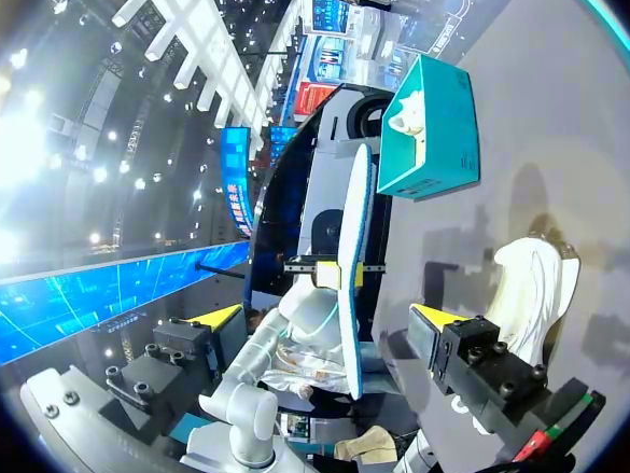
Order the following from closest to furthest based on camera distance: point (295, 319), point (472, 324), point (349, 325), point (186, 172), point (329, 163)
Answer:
point (472, 324) → point (349, 325) → point (295, 319) → point (329, 163) → point (186, 172)

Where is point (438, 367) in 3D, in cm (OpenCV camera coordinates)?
(4.9, 5.4, 7.1)

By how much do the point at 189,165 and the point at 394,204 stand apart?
587.1cm

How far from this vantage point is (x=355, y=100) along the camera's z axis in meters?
2.58

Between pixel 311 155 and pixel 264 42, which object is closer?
pixel 311 155

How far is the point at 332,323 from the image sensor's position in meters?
0.45

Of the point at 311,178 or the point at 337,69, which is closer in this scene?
the point at 311,178

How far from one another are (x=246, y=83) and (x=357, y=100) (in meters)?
5.11

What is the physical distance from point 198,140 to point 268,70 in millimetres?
3171

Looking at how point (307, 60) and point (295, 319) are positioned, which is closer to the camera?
point (295, 319)

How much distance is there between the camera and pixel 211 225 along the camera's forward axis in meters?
6.29

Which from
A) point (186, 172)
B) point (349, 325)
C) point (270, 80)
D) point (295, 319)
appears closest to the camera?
point (349, 325)

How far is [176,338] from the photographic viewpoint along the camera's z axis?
6.5 centimetres

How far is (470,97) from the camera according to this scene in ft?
1.20

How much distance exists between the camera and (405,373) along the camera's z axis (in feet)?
1.88

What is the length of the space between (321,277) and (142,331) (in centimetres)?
632.5

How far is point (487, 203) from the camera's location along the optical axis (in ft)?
1.15

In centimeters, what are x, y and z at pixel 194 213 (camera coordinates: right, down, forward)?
(-339.7, -60.6, 577.2)

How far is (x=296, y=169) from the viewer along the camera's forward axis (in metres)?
2.71

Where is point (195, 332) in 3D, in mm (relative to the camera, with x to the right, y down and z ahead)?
(-45, 36, 72)

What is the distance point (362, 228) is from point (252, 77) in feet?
25.25

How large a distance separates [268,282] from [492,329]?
2894 mm

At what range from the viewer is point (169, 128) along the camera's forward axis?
415.8 cm
